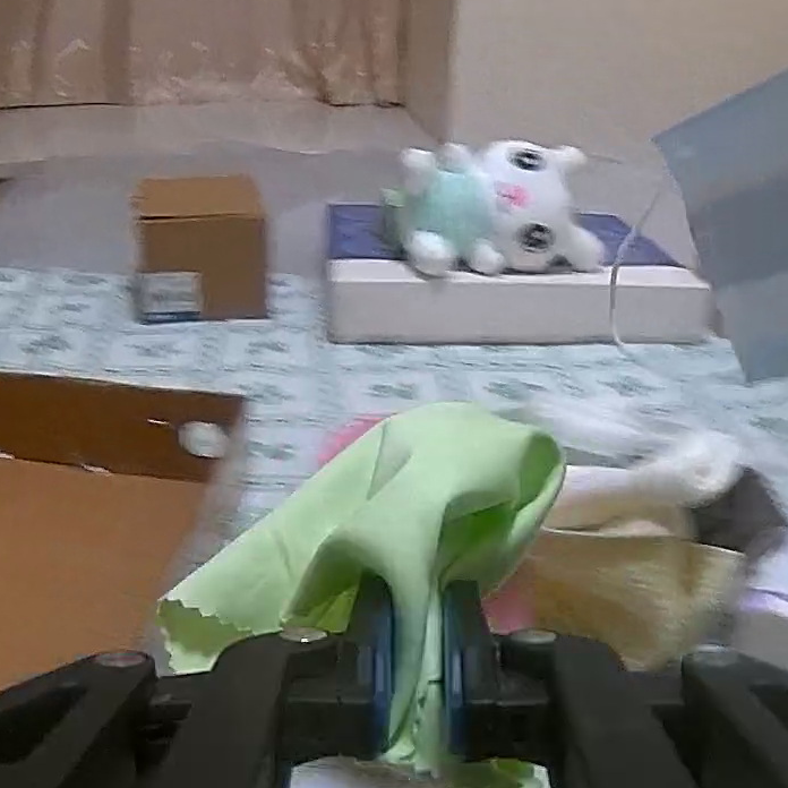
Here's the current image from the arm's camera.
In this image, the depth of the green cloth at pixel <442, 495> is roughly 13.3 centimeters.
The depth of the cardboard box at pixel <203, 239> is 74.0 centimeters.
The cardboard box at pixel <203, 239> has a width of 11.8 centimeters.
